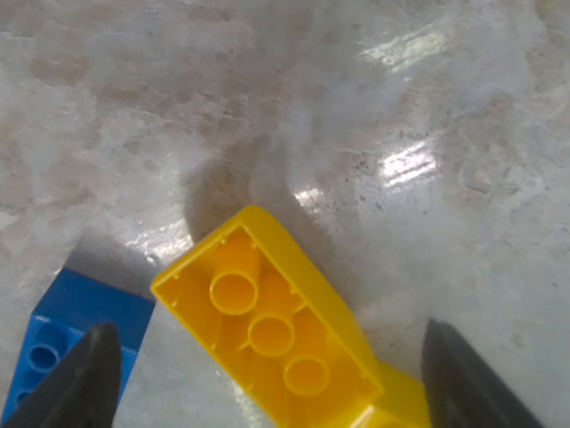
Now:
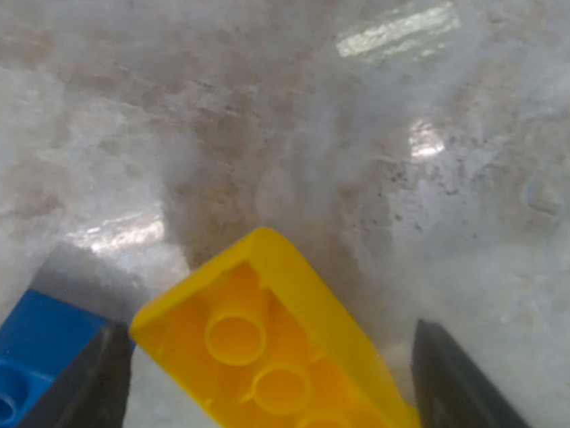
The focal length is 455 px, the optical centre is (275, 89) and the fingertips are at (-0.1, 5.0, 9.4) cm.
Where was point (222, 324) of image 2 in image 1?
[223, 280]
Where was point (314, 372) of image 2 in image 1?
[297, 320]
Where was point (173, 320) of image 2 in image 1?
[184, 278]
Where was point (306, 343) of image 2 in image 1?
[290, 295]
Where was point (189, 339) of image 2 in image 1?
[197, 294]
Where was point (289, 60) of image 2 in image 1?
[272, 74]
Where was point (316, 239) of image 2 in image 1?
[297, 218]
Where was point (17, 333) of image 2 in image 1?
[57, 300]
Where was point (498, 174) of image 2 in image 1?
[439, 161]
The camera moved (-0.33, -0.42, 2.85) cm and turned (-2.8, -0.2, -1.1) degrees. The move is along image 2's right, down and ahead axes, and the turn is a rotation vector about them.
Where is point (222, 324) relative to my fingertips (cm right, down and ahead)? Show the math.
Same point in image 1: (223, 280)
Lens distortion: small
Corrected for the turn = (223, 280) rotated by (2.8, 0.2, 1.1) degrees = (222, 253)
Parallax in y = 253 - 324 = -71 px
Pixels from centre = 253 - 89 = 164 px
Depth = (focal length × move down - pixels from centre × move ahead) / parallax = (455 × (-0.42) - 164 × 2.85) / (-71) = (-191.1 - 467.4) / (-71) = -658.5 / (-71) = 9.3 cm
Right of the camera ≈ -1.1 cm
Down from the camera ≈ 4.5 cm
From the fingertips = (right, down, depth) - fingertips = (-1.1, 4.5, 9.3) - (-0.1, 5.0, 9.4) = (-1.0, -0.5, -0.1) cm
If I closed now, would that point be between the fingertips? yes
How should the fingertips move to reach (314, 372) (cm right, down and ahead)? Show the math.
Same point in image 1: (297, 320)
Lens distortion: small
Corrected for the turn = (297, 320) rotated by (2.8, 0.2, 1.1) degrees = (294, 293)
Parallax in y = 293 - 372 = -79 px
Pixels from centre = 293 - 89 = 204 px
Depth = (focal length × move down - pixels from centre × move ahead) / parallax = (455 × (-0.42) - 204 × 2.85) / (-79) = (-191.1 - 581.4) / (-79) = -772.5 / (-79) = 9.8 cm
Right of the camera ≈ 0.8 cm
Down from the camera ≈ 5.7 cm
From the fingertips = (right, down, depth) - fingertips = (0.8, 5.7, 9.8) - (-0.1, 5.0, 9.4) = (0.9, 0.7, 0.4) cm
If I closed now, would that point be between the fingertips? yes
